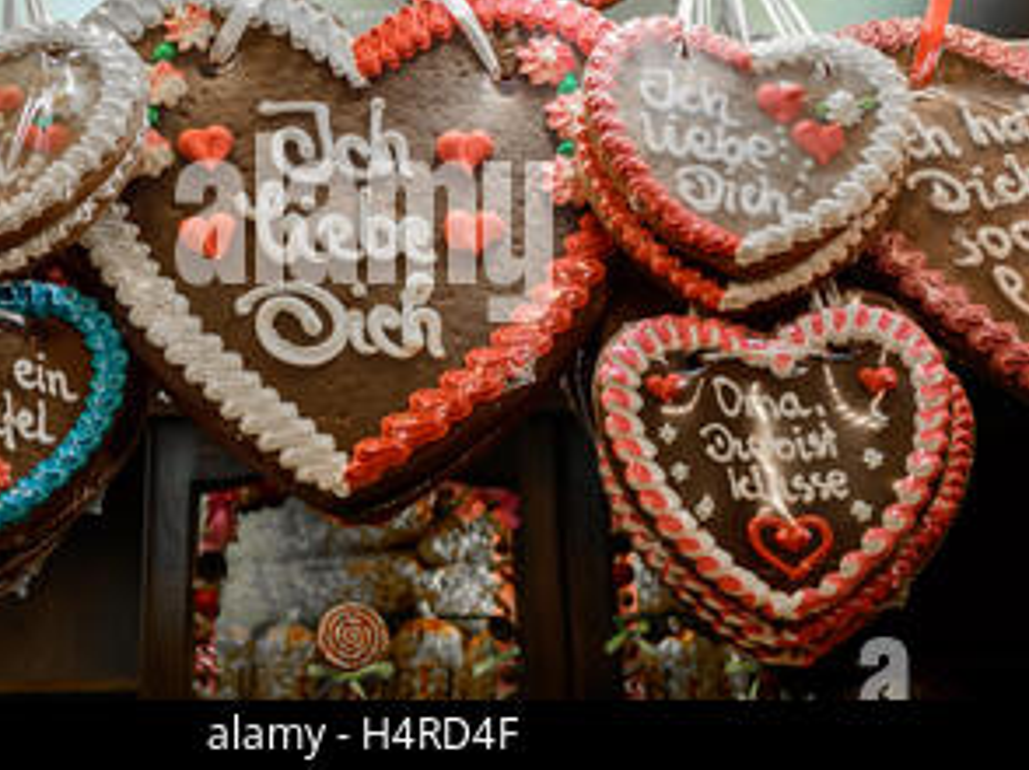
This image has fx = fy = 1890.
**Question:** Measured side to side, is the large gingerbread heart near 355,236 larger than 500 mm?
a. No
b. Yes
**Answer:** a

**Question:** What depth would a depth sensor at the camera report for the large gingerbread heart near 355,236?
a. 242 mm
b. 1039 mm
c. 501 mm
**Answer:** b

